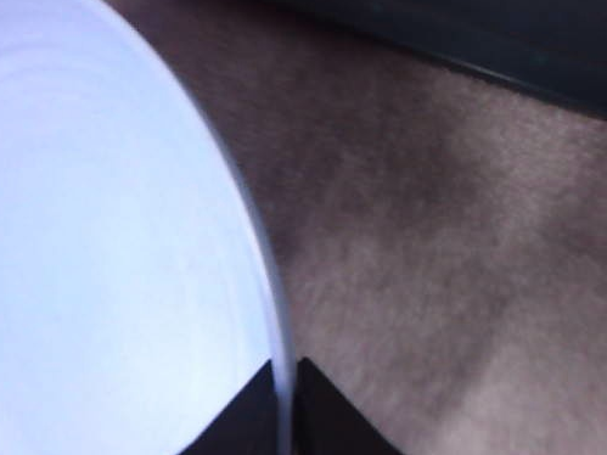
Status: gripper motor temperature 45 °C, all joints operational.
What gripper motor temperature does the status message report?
45 °C
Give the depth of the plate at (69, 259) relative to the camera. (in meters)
0.163 m.
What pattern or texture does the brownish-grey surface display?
A mottled, blotchy pattern
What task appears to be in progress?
Possibly handling a plate or similar dish; it is unclear
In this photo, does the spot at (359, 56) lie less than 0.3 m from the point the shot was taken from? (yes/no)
Yes.
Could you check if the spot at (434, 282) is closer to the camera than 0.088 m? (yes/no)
No.
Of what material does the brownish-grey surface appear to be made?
Stone or a stone-like laminate
